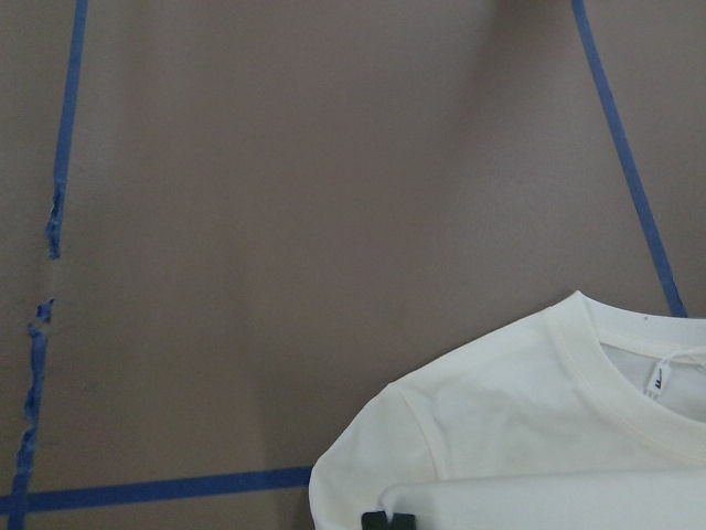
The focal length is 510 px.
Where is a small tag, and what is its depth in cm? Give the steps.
Location: (658, 381)
Edges: (650, 397), (667, 361)
Span in pixels = sqrt((667 - 650)^2 + (397 - 361)^2) = 40 px
True span: about 2.5 cm
Depth = focal length * true span / span in pixels = 510 * 2.5 / 40 = 31.9 cm
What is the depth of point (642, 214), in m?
0.35
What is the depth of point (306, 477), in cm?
28.8
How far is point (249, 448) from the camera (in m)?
0.29
